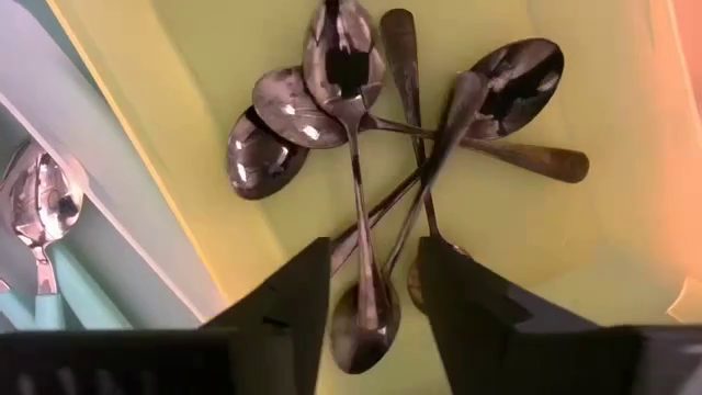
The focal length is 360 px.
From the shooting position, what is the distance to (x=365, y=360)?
18.2 cm

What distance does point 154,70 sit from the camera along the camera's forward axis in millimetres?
155

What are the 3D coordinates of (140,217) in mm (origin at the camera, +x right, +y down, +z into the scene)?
(-109, 11, 187)

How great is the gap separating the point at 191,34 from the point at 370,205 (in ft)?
0.400

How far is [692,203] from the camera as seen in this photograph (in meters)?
0.183

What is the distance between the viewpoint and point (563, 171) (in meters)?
0.182

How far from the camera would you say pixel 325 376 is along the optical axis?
0.190 m

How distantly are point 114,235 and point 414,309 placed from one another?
169mm

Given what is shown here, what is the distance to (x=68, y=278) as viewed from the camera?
19.0 centimetres

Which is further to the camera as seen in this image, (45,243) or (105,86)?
(45,243)

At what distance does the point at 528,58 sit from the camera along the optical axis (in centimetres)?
15.5

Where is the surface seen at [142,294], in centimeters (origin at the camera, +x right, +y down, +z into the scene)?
(-11.5, 5.4, 19.7)

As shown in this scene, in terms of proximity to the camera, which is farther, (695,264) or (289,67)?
(695,264)

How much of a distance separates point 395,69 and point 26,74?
17.4 cm

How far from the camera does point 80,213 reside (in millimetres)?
185

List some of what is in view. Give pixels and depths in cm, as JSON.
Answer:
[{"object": "teal-handled spoon", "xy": [45, 219], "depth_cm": 18.1}, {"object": "yellow tray", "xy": [570, 252], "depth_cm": 19.7}]

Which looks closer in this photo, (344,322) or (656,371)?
(656,371)

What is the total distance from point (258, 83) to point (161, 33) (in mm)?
58
